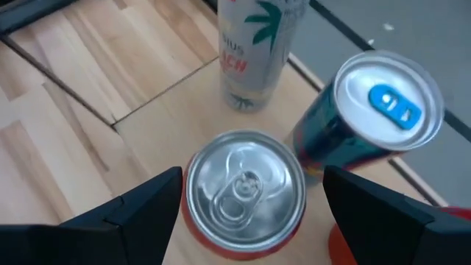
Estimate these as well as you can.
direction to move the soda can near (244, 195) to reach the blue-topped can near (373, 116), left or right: right
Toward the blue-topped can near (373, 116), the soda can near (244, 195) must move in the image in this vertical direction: up.
